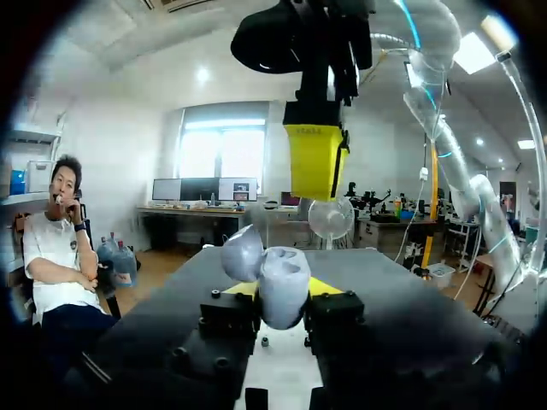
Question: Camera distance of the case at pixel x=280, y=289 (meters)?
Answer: 0.082 meters.

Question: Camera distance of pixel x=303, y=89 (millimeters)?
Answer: 73 millimeters.

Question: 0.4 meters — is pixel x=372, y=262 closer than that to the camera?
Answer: No.

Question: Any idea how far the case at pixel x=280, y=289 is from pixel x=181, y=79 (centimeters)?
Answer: 286.6 centimeters.

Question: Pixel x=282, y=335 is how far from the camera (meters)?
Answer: 0.223 meters.

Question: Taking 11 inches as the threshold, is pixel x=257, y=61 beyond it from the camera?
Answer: No.

